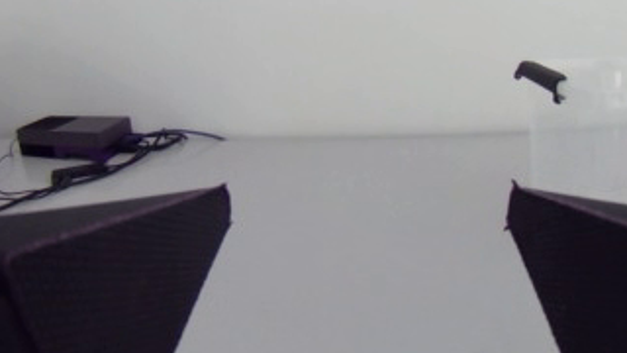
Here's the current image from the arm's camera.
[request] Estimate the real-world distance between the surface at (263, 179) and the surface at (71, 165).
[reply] 15.1 in.
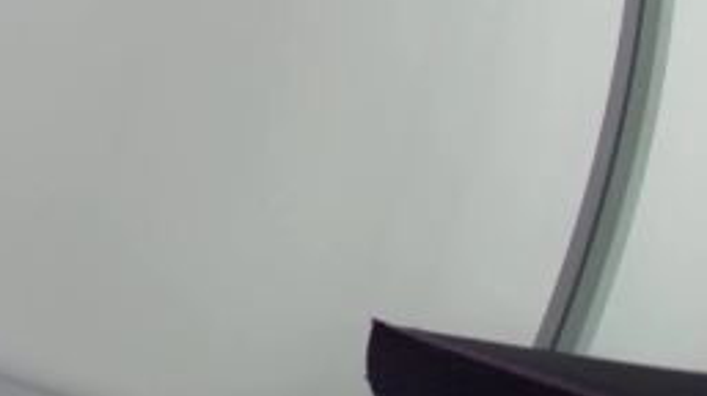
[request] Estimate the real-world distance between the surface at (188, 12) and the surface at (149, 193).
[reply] 9.0 in.
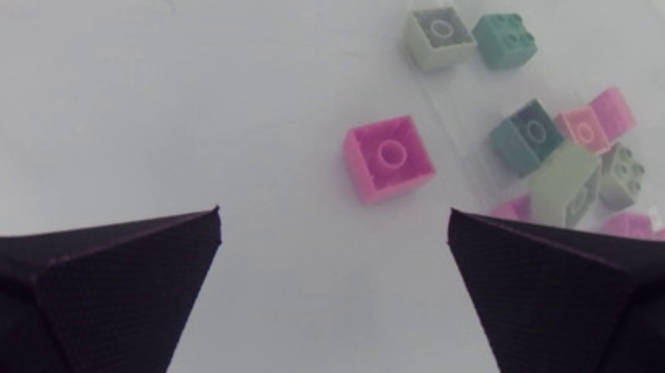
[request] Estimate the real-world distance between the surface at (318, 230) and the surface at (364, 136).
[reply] 1.9 in.
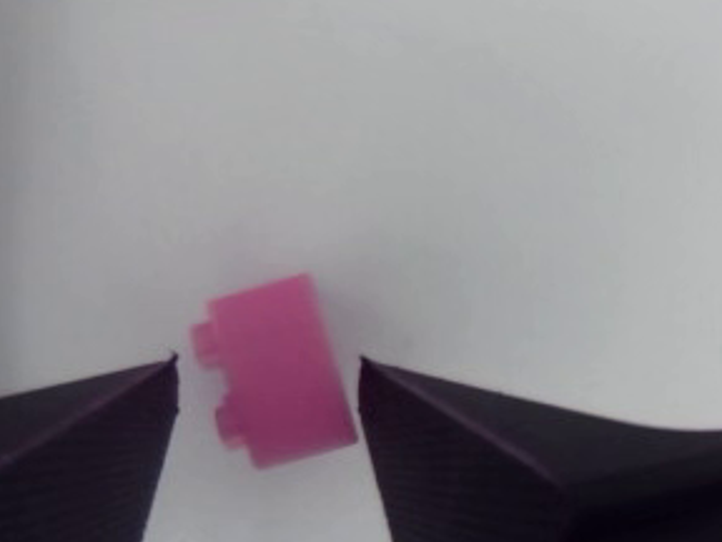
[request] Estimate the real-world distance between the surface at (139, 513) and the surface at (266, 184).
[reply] 3.1 in.
